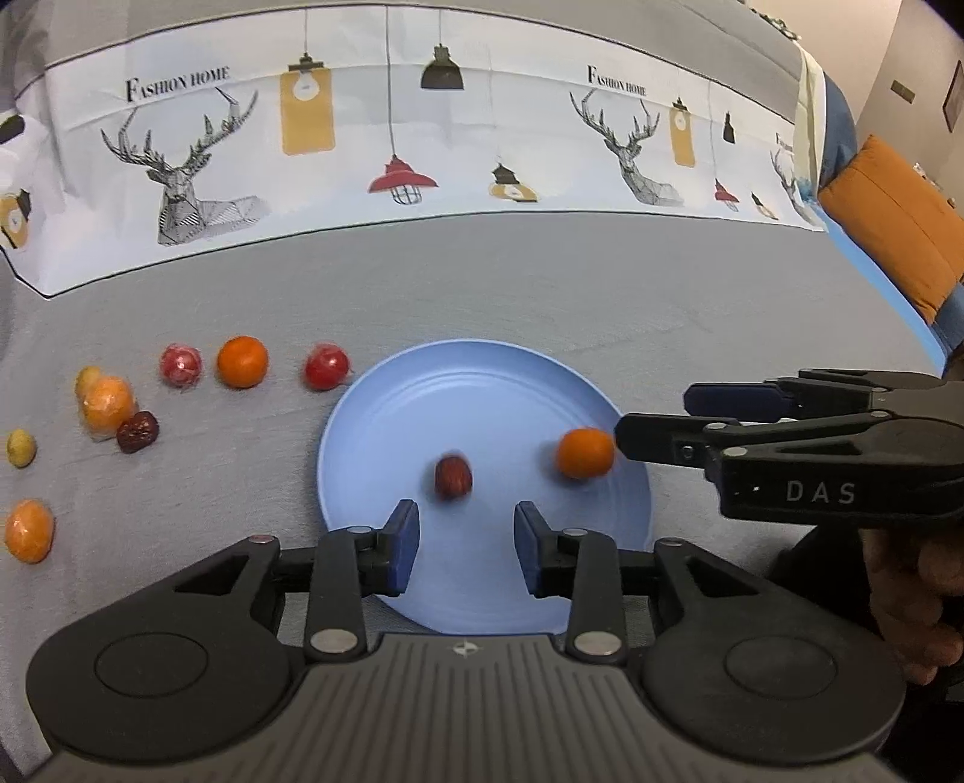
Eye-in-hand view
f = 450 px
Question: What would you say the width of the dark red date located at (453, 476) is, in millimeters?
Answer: Approximately 23 millimeters.

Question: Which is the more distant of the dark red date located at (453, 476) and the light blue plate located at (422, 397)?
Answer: The light blue plate.

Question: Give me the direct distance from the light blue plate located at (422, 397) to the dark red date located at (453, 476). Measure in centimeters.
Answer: Approximately 6.8 centimeters.

